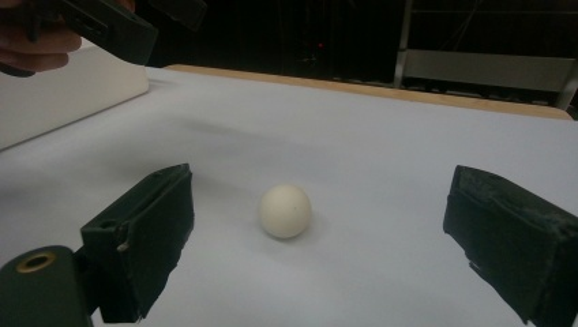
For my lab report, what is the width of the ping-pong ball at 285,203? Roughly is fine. 37 mm
